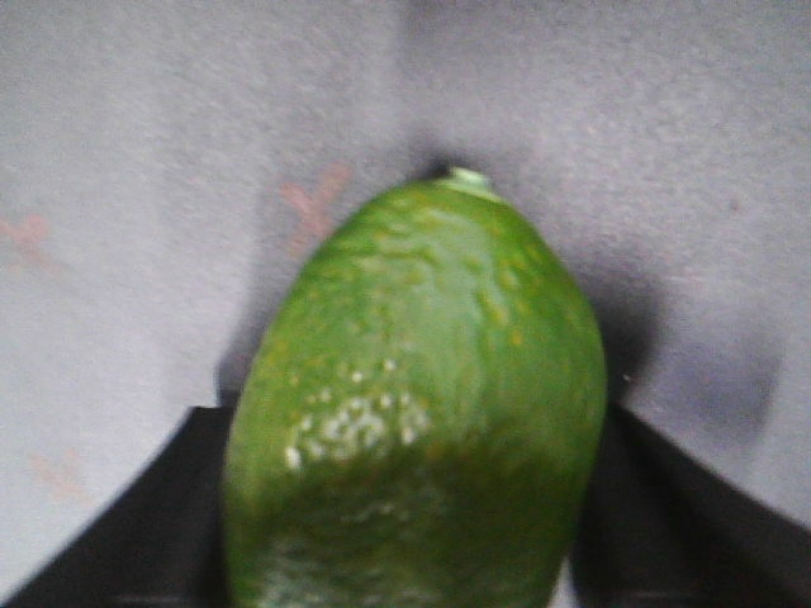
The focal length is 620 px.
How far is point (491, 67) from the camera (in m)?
0.10
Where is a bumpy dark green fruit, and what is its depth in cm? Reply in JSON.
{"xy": [418, 423], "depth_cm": 7.4}
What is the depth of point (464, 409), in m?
0.07
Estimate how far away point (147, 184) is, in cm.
11.3
